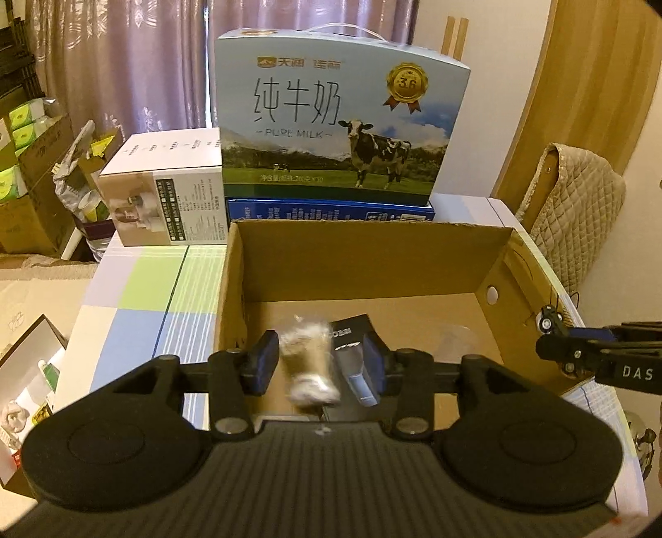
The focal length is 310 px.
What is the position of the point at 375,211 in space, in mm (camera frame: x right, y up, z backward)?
(70, 68, -400)

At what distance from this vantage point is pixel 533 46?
40.0 cm

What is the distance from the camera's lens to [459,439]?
5.2 centimetres

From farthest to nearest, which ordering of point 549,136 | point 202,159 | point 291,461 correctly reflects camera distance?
1. point 549,136
2. point 202,159
3. point 291,461

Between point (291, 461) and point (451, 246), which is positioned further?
point (451, 246)

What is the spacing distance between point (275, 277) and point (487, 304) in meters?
0.293

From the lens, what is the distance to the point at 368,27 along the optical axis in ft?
3.186

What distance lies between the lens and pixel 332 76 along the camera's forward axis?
27.4cm

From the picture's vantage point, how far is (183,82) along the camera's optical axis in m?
1.091

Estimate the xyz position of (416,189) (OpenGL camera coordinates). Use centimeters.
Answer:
(12.4, 9.6, -38.4)

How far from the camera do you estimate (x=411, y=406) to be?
0.068 meters

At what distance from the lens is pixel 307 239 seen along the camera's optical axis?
30.9cm

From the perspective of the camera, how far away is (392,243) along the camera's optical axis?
327 mm

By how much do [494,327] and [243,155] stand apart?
393mm

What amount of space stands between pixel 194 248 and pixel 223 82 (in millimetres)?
248

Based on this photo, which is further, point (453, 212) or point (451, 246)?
point (453, 212)

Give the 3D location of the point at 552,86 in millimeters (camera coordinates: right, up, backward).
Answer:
(477, 366, -426)

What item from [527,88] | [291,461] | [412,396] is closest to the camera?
[291,461]

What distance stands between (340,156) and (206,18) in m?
1.108

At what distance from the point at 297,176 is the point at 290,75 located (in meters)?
0.124

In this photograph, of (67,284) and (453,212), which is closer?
(453,212)

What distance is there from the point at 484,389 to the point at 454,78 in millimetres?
329

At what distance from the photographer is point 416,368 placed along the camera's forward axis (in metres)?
0.089
